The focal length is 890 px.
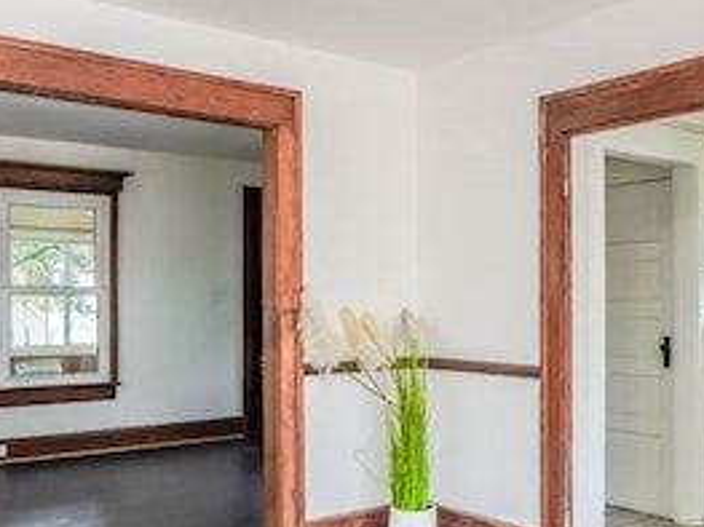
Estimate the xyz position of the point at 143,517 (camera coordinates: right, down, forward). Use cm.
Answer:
(-119, 148, 519)

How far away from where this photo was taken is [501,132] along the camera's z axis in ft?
14.1

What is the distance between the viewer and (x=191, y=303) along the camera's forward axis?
805 centimetres

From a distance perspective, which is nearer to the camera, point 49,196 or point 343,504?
point 343,504

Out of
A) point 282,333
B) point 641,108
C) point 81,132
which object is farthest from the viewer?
point 81,132

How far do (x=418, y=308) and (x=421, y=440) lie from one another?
0.82 meters

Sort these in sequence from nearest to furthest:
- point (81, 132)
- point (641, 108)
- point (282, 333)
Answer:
1. point (641, 108)
2. point (282, 333)
3. point (81, 132)

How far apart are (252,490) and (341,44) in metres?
3.03

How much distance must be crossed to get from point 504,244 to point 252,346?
448 centimetres

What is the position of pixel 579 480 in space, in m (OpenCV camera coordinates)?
(1.06, 1.01, 3.96)

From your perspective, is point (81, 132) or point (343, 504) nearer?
point (343, 504)

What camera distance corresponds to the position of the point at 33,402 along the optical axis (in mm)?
7245

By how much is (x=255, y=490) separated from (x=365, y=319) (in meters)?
2.04

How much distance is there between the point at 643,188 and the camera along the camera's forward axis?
5027 mm

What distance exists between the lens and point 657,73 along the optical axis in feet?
11.5

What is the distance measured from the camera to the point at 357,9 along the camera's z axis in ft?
12.7

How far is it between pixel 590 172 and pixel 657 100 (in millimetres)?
617

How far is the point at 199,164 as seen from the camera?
8.13m

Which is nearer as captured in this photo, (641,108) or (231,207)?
(641,108)

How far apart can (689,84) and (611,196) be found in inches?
74.1

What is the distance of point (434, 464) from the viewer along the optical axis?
4.61 m

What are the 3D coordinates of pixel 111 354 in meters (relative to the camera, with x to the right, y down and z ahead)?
(-1.97, 0.78, 7.62)

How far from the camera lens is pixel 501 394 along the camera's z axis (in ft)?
13.9
